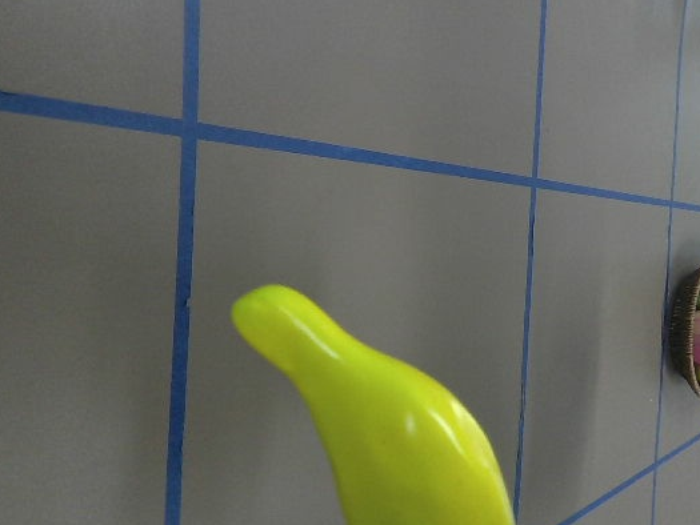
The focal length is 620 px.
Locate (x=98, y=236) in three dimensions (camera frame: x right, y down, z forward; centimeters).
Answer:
(-13.4, -1.4, 33.5)

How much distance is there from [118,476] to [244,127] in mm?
217

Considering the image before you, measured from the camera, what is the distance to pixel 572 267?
70.5 cm

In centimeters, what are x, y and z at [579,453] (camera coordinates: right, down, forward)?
(27.9, 23.3, 74.9)

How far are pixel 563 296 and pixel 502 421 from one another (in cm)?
16.6

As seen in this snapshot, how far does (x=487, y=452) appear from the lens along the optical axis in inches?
9.69

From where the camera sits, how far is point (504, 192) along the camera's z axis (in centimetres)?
59.7

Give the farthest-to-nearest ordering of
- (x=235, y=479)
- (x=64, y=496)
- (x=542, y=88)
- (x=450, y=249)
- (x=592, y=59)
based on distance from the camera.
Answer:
(x=592, y=59) → (x=542, y=88) → (x=450, y=249) → (x=235, y=479) → (x=64, y=496)

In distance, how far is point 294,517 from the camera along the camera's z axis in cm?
44.6

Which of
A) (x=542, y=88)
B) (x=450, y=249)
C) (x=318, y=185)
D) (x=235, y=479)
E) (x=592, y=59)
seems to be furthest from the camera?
(x=592, y=59)

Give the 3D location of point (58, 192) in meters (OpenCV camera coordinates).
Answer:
(-0.148, -0.036, 0.319)

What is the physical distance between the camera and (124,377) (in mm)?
352

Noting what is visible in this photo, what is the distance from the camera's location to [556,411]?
70.2 centimetres

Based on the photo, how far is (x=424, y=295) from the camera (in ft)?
1.725

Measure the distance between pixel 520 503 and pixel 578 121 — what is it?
0.424m

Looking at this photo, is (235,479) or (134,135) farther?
(235,479)

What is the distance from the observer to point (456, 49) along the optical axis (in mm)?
530

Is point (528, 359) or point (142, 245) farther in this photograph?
point (528, 359)

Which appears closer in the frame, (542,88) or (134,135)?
(134,135)

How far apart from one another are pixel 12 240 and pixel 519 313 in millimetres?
474

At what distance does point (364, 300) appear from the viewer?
477 mm

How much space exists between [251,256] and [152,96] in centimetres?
11.4

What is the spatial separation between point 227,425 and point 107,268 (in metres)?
0.129
